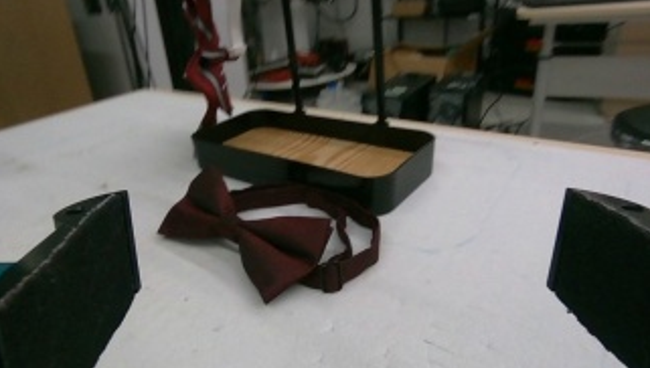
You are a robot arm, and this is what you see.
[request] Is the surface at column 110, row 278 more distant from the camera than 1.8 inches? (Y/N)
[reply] Y.
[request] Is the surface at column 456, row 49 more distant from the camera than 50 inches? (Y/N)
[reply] Y.
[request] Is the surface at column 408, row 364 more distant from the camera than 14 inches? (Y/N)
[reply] N.
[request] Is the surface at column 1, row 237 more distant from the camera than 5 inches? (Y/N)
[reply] Y.
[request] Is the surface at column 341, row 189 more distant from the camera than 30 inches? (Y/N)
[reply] N.
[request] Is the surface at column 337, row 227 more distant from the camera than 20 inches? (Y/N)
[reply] N.
